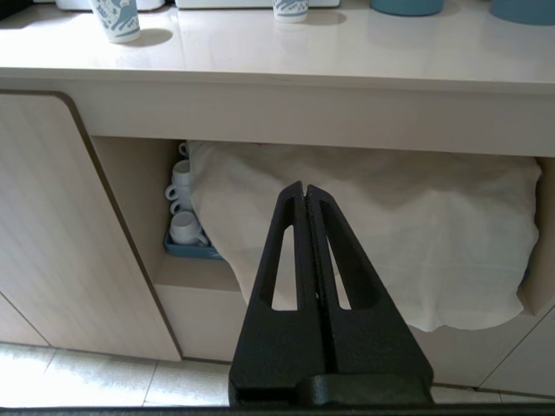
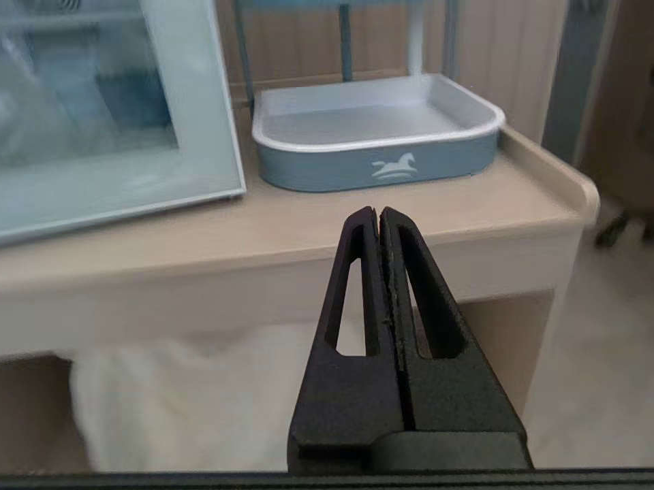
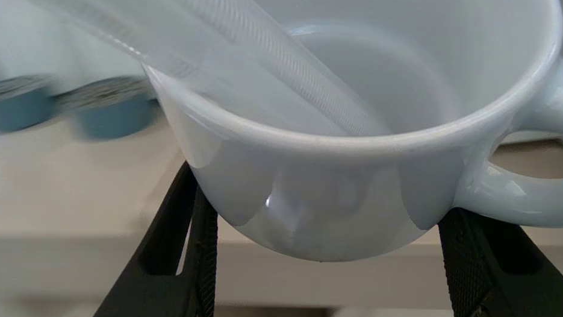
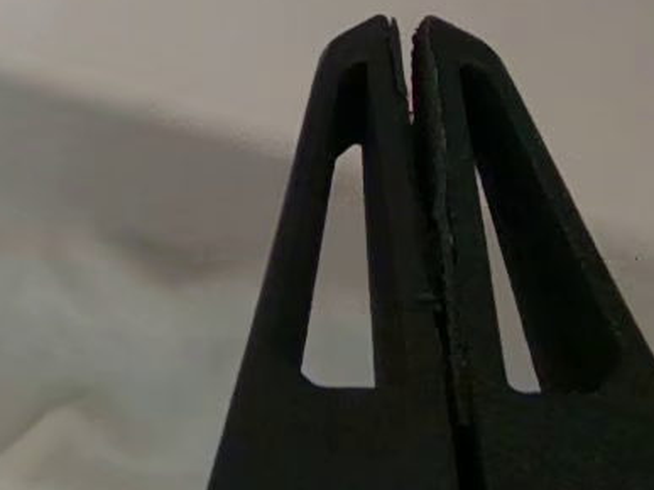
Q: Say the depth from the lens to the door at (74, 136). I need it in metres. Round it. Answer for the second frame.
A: Approximately 0.46m
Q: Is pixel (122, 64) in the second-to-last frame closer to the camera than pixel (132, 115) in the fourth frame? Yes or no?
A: No
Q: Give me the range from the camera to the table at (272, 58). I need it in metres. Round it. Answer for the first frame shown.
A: Approximately 0.49m
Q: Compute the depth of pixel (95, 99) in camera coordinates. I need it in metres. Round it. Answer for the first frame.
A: Approximately 0.51m
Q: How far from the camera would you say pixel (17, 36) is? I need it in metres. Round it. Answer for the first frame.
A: Approximately 0.57m
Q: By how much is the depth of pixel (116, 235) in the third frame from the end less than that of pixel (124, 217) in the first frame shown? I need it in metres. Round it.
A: 0.18m
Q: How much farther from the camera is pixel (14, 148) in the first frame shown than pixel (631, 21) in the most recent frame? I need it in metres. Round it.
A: 0.13m
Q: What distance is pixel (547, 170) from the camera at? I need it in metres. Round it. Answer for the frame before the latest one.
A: Approximately 0.40m
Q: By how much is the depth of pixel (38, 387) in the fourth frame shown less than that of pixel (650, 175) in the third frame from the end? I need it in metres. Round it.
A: 1.03m
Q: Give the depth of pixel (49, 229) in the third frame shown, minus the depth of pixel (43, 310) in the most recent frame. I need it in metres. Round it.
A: -0.39m
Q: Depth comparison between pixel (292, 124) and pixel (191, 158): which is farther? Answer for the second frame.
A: Pixel (292, 124)
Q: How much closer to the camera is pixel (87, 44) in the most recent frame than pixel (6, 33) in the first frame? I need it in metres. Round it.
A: 0.16m
